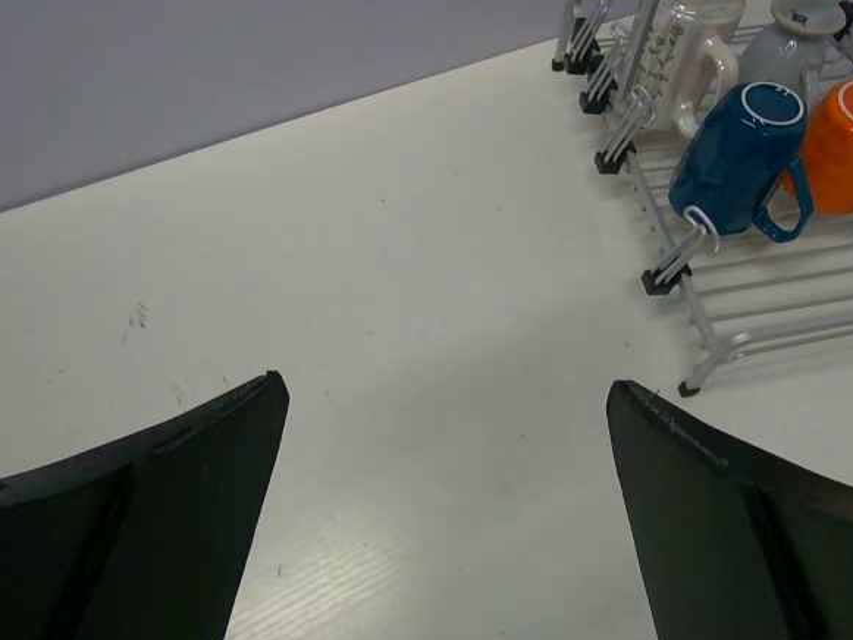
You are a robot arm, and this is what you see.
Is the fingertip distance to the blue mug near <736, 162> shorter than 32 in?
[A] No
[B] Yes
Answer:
[B] Yes
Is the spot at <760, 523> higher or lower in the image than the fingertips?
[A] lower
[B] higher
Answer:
[A] lower
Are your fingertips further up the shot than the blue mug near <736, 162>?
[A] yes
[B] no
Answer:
[B] no
